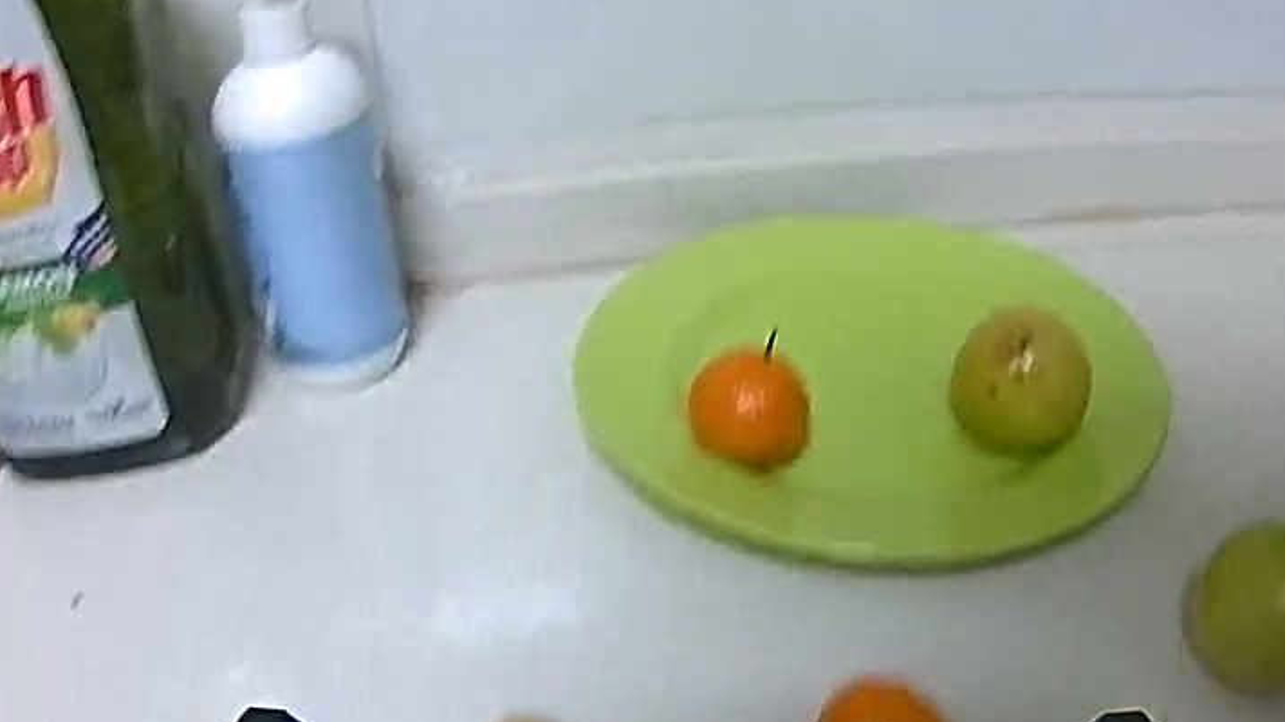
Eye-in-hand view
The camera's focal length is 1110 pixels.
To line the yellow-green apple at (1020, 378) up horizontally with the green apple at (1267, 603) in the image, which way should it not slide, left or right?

left

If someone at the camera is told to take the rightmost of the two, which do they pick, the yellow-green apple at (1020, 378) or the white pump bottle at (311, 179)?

the yellow-green apple

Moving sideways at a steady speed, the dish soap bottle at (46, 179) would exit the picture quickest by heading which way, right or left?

left

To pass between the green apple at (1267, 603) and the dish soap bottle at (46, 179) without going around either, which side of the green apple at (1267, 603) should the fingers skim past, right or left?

left

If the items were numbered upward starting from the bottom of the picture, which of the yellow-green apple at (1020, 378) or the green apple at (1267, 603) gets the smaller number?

the green apple

